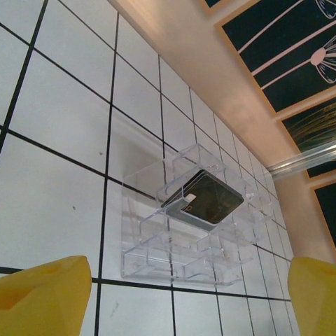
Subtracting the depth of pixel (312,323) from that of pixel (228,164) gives fifty-two centimetres.
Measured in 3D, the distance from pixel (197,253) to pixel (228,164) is twenty-eight centimetres.
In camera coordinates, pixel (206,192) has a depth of twenty-six centimetres.
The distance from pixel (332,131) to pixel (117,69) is seventy-one centimetres.
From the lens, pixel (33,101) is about twenty-five centimetres away.
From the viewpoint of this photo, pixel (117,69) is thirty-eight centimetres away.
